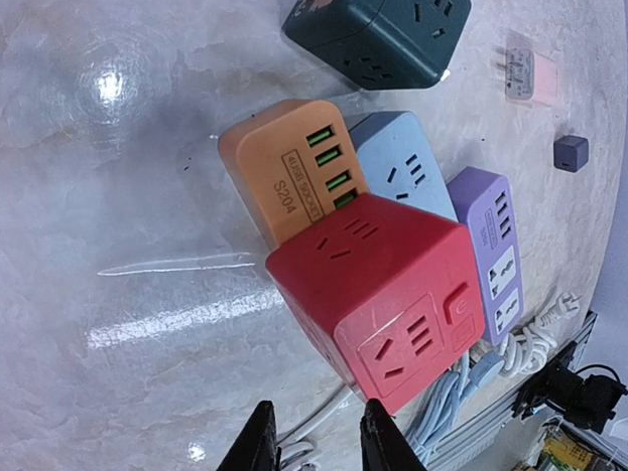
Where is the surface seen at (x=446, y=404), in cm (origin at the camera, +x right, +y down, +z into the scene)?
(12.5, 16.0, 29.6)

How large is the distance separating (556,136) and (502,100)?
111 mm

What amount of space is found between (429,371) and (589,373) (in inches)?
31.84

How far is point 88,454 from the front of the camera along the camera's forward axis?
0.166 meters

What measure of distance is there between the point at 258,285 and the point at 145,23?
0.463 ft

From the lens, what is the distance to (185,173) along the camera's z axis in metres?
0.152

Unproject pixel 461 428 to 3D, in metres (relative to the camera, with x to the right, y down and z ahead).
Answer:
(0.190, 0.249, 0.387)

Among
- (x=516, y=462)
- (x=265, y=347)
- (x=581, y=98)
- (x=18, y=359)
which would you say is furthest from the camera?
(x=516, y=462)

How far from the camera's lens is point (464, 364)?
11.26 inches

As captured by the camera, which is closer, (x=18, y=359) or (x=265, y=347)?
(x=18, y=359)

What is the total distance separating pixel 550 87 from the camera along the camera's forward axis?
0.719 ft

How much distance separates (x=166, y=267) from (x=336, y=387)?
0.504ft

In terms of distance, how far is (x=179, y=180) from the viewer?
0.499ft

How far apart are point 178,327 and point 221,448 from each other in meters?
0.108

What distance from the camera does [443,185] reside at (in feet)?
0.619

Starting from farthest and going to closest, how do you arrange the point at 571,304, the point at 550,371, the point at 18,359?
the point at 550,371
the point at 571,304
the point at 18,359

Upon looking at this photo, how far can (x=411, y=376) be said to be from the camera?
12.2 centimetres

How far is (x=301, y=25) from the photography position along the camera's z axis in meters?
0.131

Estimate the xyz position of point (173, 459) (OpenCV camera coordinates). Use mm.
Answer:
(-96, 153, 197)

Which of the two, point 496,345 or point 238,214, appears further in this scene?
point 496,345

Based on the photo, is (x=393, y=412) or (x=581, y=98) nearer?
(x=393, y=412)

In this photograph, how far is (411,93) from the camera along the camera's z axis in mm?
194

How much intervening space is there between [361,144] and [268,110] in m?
0.045
